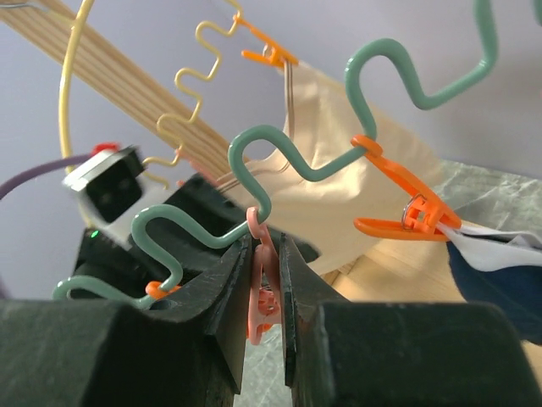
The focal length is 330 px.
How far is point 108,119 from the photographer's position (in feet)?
1.999

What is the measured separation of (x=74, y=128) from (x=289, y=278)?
2.081 feet

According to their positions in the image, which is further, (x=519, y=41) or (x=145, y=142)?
(x=145, y=142)

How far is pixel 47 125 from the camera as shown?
0.569 m

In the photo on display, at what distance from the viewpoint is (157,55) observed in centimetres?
61.7

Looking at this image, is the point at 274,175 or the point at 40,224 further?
the point at 40,224

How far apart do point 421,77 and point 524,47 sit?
13.5cm

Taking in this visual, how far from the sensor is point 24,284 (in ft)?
2.037

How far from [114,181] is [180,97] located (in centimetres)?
46.1

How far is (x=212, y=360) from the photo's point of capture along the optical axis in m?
0.063

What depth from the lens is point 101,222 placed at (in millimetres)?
244

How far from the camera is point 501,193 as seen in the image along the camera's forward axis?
463mm

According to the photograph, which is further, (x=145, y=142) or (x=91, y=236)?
(x=145, y=142)

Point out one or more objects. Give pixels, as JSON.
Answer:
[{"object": "hanger", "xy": [262, 131]}]

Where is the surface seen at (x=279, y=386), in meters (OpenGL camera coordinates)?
(0.003, -0.305, -0.548)

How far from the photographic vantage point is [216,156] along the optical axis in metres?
0.405

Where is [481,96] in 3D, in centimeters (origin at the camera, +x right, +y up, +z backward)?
(24.1, 12.5, -38.9)

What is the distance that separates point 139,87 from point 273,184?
0.564ft
